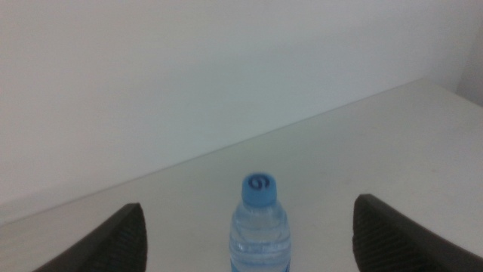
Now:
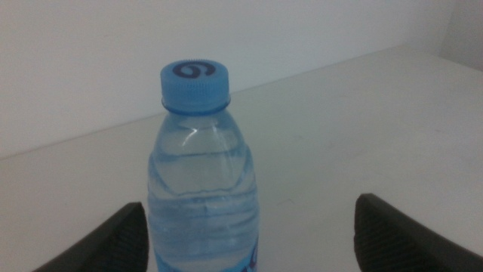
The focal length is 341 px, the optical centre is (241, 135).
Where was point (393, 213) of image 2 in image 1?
on the gripper
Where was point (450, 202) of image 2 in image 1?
hidden
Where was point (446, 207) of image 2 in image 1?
hidden
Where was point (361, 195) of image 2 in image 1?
on the gripper
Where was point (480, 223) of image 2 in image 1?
hidden
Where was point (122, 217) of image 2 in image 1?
on the gripper
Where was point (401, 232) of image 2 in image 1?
on the gripper
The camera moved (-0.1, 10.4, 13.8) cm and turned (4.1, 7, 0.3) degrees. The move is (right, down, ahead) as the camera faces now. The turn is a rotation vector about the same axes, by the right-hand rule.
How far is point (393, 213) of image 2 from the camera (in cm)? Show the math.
In image 1: it moves with the camera, so can't triangulate
Estimated depth ≈ 10.1 cm
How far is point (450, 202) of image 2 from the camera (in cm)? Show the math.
In image 1: hidden, so can't triangulate
Estimated depth ≈ 34.0 cm
